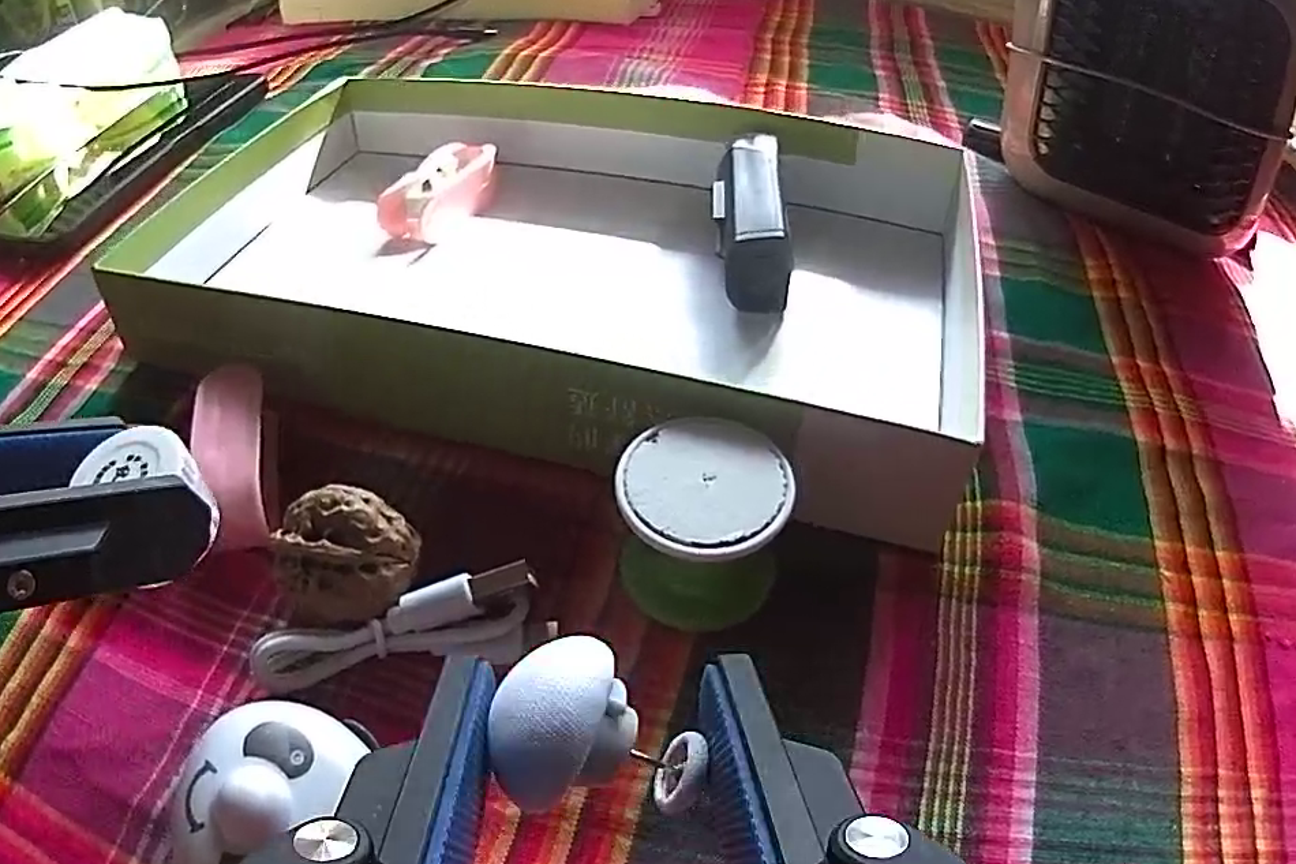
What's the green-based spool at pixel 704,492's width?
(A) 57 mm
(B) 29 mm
(B)
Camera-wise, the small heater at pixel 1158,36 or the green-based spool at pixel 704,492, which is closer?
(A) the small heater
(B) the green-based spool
(B)
